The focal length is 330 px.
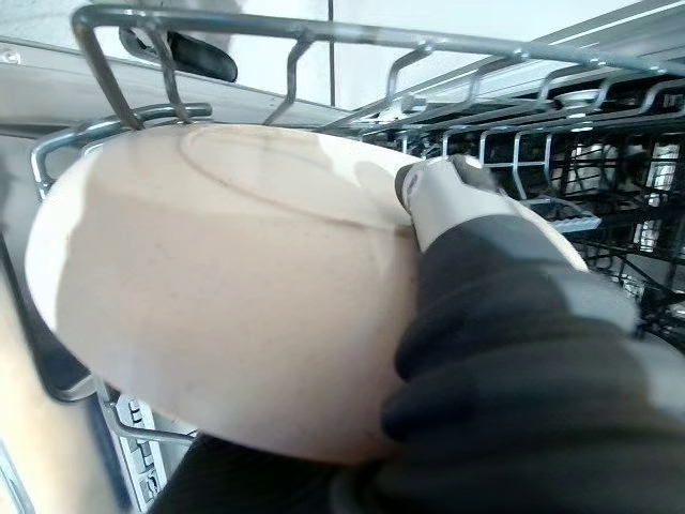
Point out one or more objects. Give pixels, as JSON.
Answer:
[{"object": "plate", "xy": [214, 300]}]

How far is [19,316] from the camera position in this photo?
177mm
